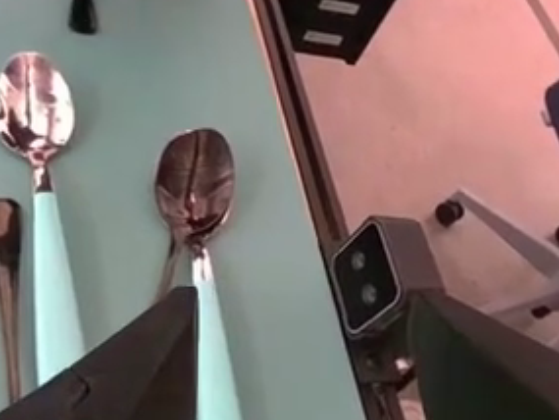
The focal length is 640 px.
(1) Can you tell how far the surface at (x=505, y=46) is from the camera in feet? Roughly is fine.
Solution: 7 feet
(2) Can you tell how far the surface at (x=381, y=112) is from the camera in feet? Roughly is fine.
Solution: 6 feet
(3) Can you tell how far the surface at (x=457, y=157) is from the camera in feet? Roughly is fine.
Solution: 6 feet
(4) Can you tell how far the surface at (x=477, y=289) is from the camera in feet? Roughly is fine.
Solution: 5 feet
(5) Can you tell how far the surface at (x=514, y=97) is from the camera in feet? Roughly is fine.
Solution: 7 feet
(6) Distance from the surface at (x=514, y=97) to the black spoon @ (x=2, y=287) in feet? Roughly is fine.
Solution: 7 feet
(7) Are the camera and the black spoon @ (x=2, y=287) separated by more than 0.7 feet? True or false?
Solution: true
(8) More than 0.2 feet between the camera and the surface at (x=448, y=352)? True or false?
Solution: true
